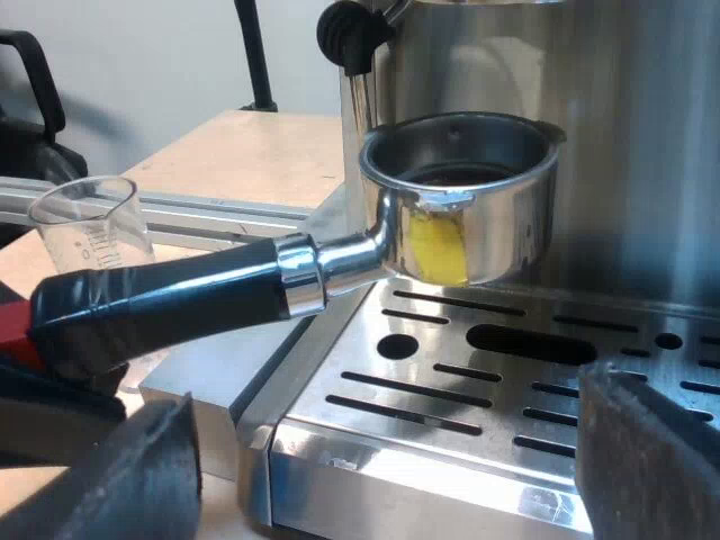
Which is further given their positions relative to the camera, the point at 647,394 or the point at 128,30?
the point at 128,30

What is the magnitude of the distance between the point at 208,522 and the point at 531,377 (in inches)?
6.13

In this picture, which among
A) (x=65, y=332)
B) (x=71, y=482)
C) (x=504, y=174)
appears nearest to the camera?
(x=71, y=482)

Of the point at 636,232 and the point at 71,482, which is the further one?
the point at 636,232

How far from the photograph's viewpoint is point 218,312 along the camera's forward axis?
0.202 m

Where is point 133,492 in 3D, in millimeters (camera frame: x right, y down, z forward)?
(-29, 25, 84)

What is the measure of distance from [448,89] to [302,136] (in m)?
0.418

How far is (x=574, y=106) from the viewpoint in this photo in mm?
284

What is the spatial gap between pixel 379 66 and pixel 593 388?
0.237m

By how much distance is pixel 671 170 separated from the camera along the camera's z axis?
282mm

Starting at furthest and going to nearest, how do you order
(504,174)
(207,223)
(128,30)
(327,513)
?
(128,30), (207,223), (327,513), (504,174)

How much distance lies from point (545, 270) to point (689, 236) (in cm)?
6.3

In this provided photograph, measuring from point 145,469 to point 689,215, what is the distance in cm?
26.3

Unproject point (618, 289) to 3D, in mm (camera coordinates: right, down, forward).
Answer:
(114, 3, 318)

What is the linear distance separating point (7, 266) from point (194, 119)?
3.747ft

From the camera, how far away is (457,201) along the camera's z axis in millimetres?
185

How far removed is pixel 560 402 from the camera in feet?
0.891

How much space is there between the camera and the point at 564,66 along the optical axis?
0.278 m

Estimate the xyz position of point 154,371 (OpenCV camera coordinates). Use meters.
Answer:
(-0.101, 0.042, 0.323)

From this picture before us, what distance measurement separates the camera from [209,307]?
0.201 m

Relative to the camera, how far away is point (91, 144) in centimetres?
177.5

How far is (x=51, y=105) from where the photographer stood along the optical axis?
5.195 ft

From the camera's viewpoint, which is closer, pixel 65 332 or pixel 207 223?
pixel 65 332
